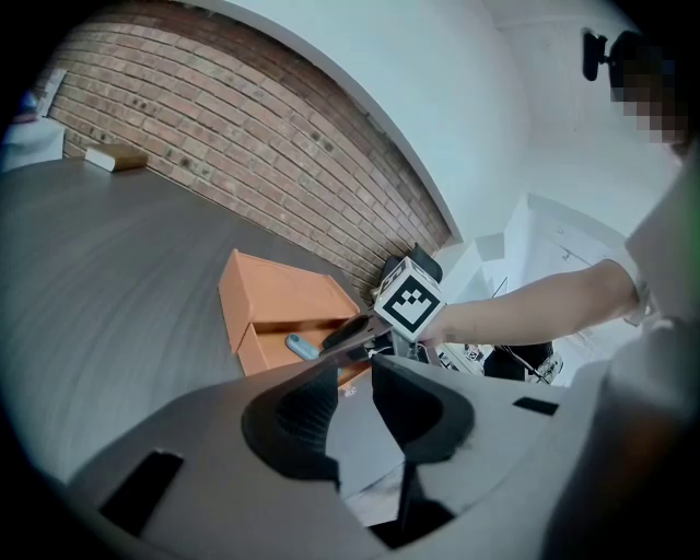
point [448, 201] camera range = 81.3 cm
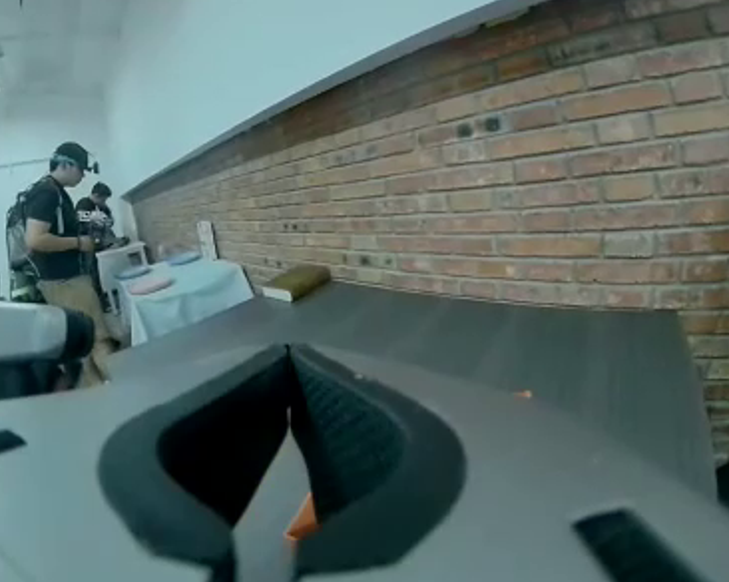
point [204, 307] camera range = 138.5 cm
